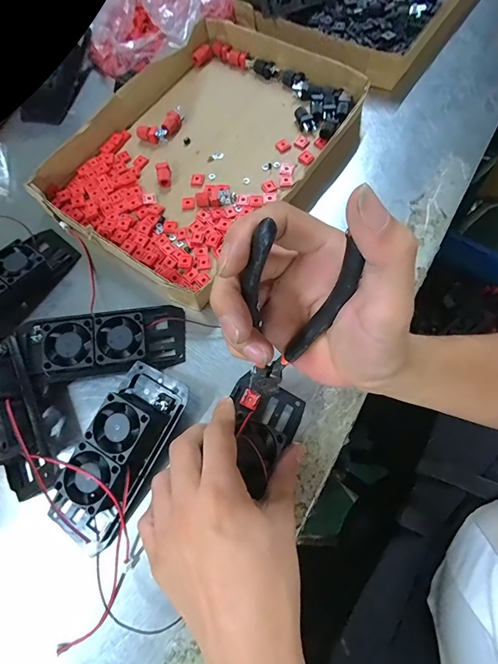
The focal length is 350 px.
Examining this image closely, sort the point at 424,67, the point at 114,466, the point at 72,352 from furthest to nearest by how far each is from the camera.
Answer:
the point at 424,67 → the point at 72,352 → the point at 114,466

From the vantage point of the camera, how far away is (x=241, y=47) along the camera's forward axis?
1.428 ft

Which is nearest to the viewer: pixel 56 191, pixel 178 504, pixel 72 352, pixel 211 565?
pixel 211 565

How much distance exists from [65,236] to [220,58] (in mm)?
296

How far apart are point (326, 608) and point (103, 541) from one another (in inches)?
13.13

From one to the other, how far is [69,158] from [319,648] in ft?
2.064

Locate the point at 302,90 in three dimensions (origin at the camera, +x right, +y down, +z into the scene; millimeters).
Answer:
(61, -274, 400)

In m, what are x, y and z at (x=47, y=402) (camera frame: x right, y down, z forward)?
(-0.180, 0.063, 0.316)

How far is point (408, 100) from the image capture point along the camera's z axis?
40.9cm

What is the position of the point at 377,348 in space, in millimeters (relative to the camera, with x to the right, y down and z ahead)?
(62, 8, 169)

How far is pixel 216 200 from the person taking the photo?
1.177 feet

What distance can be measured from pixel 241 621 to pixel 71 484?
0.156m

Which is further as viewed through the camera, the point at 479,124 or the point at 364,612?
the point at 364,612

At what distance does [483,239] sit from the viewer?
1344 millimetres

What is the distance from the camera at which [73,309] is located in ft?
1.140

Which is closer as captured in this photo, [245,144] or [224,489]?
[224,489]

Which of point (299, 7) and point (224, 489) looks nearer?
point (224, 489)

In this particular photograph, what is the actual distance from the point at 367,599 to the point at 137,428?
0.397 meters

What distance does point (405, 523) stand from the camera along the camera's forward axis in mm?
450

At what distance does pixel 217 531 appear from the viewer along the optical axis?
0.190m

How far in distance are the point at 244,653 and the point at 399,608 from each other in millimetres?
374

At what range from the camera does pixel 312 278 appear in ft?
0.613

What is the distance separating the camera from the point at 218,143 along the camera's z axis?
39.8cm
